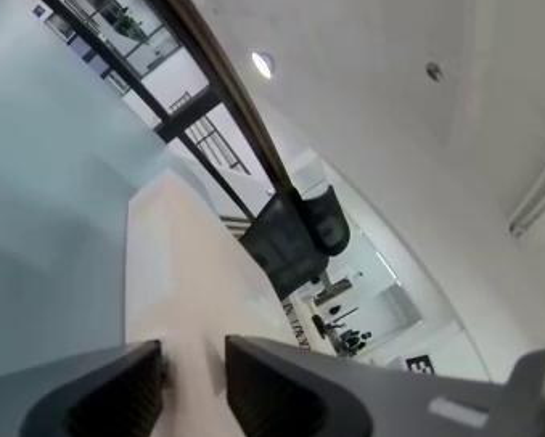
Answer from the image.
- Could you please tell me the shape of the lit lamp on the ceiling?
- The lit lamp looks round, appearing as an oval from this angle.
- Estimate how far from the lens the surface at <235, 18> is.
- around 171.2 inches
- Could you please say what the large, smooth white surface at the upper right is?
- The ceiling
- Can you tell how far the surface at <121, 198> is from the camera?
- around 8.2 inches
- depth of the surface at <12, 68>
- around 4.8 inches
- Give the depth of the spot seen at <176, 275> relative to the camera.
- around 4.8 inches
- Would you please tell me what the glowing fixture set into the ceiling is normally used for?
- Lighting the room
